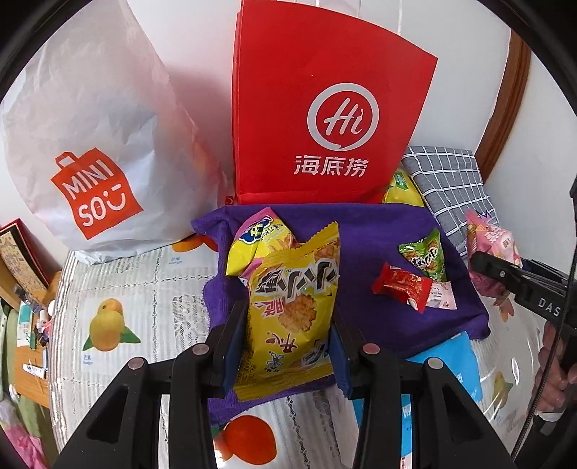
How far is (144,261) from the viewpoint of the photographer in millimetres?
241

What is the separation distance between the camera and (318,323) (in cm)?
9.6

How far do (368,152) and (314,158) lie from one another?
7.0 centimetres

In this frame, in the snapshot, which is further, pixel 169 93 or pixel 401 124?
pixel 401 124

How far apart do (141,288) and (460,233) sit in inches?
18.95

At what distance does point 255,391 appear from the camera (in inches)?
4.07

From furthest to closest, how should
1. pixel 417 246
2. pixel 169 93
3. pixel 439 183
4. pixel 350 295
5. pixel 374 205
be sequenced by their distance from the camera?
pixel 439 183 > pixel 374 205 > pixel 417 246 > pixel 350 295 > pixel 169 93

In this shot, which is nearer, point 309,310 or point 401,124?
point 309,310

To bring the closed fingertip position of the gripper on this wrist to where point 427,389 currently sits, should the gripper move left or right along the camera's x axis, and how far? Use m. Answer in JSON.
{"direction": "right", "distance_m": 0.050}

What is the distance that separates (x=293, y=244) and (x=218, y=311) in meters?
0.094

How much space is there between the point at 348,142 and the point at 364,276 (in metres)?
0.162

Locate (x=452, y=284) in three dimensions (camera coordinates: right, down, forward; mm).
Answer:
(254, 50, 262)

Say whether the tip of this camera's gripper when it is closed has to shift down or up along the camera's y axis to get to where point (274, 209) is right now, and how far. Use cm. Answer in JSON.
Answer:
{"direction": "up", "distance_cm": 8.6}

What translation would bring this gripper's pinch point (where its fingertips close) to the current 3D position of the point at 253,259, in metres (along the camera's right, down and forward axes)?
(-0.029, -0.026, 0.072)

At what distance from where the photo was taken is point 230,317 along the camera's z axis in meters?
0.099

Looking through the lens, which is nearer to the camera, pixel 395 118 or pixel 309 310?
pixel 309 310

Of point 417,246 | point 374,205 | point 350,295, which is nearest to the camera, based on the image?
point 350,295

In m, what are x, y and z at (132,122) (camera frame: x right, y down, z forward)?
(-0.118, -0.099, 0.120)

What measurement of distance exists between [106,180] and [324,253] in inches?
8.04

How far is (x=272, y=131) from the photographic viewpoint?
20.0 centimetres

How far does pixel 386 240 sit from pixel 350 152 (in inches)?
5.54

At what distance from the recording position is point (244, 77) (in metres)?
0.146

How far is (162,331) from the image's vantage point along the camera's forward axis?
0.634ft

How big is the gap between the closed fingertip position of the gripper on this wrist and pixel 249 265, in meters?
0.084

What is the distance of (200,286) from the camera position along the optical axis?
230 millimetres

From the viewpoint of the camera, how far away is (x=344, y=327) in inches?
3.65

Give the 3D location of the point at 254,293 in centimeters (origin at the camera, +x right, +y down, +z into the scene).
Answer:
(-1.5, 2.0, 10.3)
